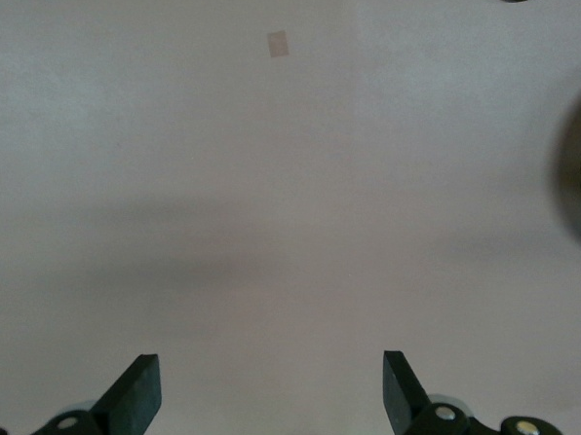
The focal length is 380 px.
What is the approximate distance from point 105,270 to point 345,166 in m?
0.38

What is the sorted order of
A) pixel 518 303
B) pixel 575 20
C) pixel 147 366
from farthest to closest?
pixel 518 303 > pixel 575 20 > pixel 147 366

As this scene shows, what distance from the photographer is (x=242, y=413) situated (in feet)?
2.01

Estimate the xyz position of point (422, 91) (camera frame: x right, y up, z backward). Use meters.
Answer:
(0.174, 0.166, -0.493)

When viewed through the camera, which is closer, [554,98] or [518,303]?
[554,98]

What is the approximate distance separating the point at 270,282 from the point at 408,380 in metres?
0.44

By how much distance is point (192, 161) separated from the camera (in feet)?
1.70

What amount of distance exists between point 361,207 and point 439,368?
0.29m

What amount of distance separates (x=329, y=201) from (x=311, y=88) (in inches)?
6.08

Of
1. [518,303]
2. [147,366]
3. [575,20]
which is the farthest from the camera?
[518,303]

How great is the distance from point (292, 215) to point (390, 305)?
20.1 cm

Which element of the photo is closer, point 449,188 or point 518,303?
point 449,188

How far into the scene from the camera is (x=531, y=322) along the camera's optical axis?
566mm

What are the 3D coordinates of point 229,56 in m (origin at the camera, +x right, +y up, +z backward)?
(-0.079, 0.208, -0.488)

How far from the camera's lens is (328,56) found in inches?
19.10

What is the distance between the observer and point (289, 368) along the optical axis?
23.25 inches

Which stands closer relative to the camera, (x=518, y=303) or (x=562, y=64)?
(x=562, y=64)

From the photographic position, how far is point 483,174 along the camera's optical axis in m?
0.52

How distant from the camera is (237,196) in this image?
0.53m

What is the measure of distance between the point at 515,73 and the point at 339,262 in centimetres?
34.4

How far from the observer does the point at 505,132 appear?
0.50 m

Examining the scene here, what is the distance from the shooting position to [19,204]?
1.765ft

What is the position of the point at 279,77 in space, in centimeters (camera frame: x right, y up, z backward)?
(-1.4, 18.3, -49.2)
